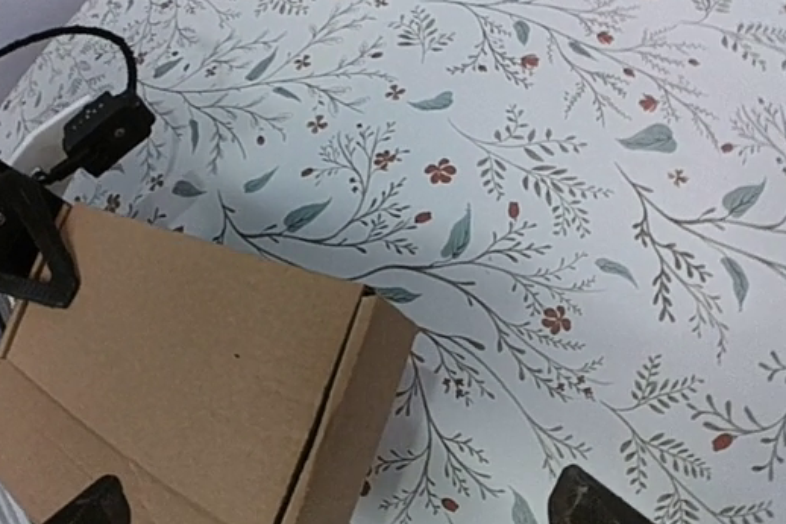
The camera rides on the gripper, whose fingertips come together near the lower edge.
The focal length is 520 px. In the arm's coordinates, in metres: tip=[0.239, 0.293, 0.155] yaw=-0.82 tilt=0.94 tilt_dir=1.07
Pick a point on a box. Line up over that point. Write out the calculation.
Box: pixel (216, 377)
Where the gripper would land: (464, 477)
Gap right in the image ~ -0.065 m
Gap up in the image ~ 0.039 m
Image right, in the arm's axes = (cos(yaw), sin(yaw)) = (cos(-0.82), sin(-0.82)) = (0.682, -0.731)
Image up, in the arm's axes = (-sin(yaw), cos(yaw)) = (0.731, 0.682)
Move = gap right * image right + gap up * image up = -0.065 * (0.682, -0.731) + 0.039 * (0.731, 0.682) = (-0.016, 0.074) m
New position = tip + move = (0.239, 0.293) + (-0.016, 0.074) = (0.223, 0.367) m
Length of the move = sqrt((-0.016)**2 + 0.074**2) = 0.076 m
Lined up to begin with (within 0.02 m)? 0.076 >= 0.02, so no
